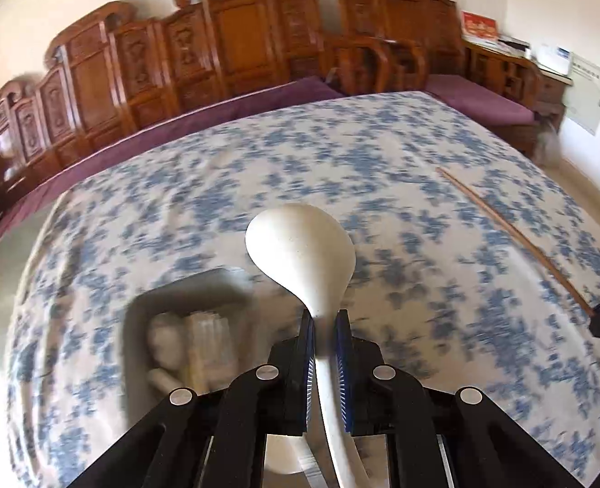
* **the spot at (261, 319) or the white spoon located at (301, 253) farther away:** the spot at (261, 319)
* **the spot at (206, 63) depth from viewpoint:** 959 mm
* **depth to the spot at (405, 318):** 230 mm
